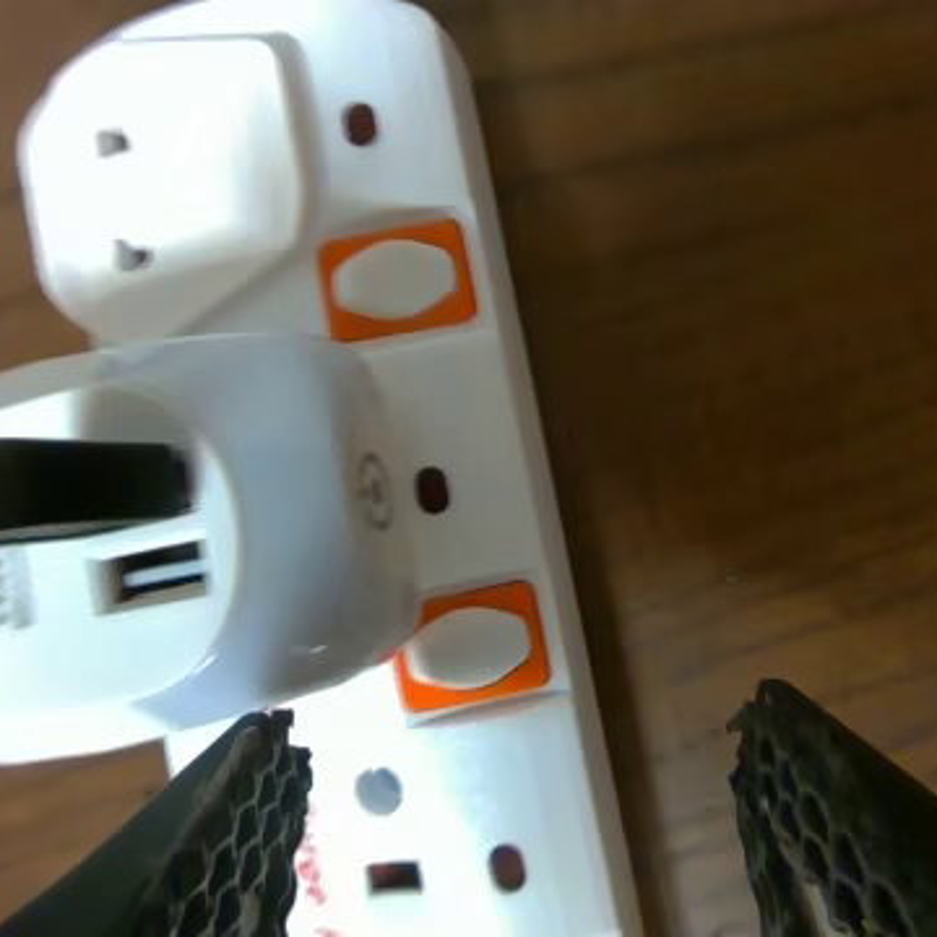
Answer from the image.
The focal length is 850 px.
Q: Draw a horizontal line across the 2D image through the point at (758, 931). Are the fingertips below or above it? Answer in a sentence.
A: In the 2D image, the fingertips are above the point at (758, 931).
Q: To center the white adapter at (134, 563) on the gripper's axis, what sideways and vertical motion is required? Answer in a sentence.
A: Aligning the claw with the white adapter at (134, 563) in the end effector's frame takes 4.1 cm to the left and 2.0 cm up.
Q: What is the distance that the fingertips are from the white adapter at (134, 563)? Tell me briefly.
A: About 4.7 cm from the white adapter at (134, 563).
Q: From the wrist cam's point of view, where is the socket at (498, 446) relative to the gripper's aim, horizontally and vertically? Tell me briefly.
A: About 0.1 cm to the right and 2.2 cm up.
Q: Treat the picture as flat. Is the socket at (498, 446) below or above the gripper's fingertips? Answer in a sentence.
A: The socket at (498, 446) appears above the gripper's fingertips in the picture.
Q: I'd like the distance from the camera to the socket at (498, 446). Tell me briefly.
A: 12.3 cm or so.
